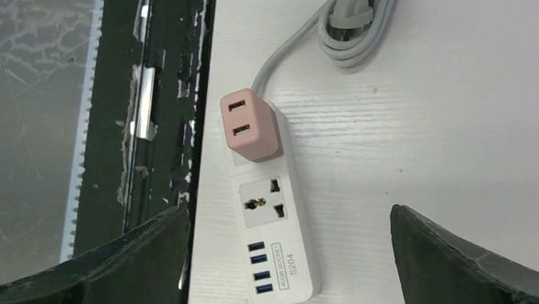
the pink plug approach depth from fingertips (cm): 12
forward fingertip travel left to the white power strip (cm): 5
lateral correction for the pink plug (cm; positive means right): -3
